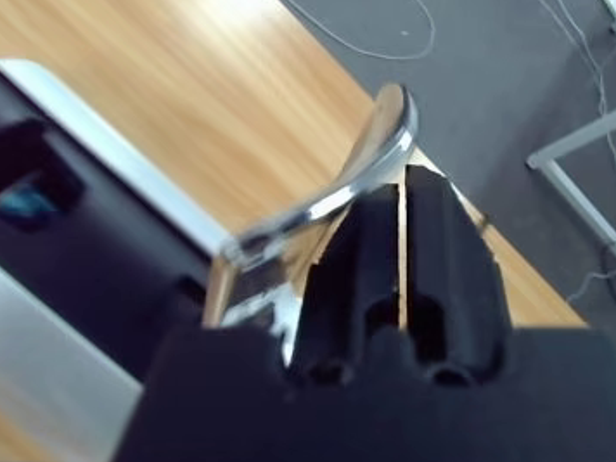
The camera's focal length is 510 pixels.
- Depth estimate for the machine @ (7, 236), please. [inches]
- 7.4 inches
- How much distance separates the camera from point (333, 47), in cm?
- 158.9 centimeters
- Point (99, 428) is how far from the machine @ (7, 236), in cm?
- 7.3 centimeters
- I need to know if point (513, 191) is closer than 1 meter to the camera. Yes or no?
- no
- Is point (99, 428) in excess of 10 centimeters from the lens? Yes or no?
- yes
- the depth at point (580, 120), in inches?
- 81.0 inches
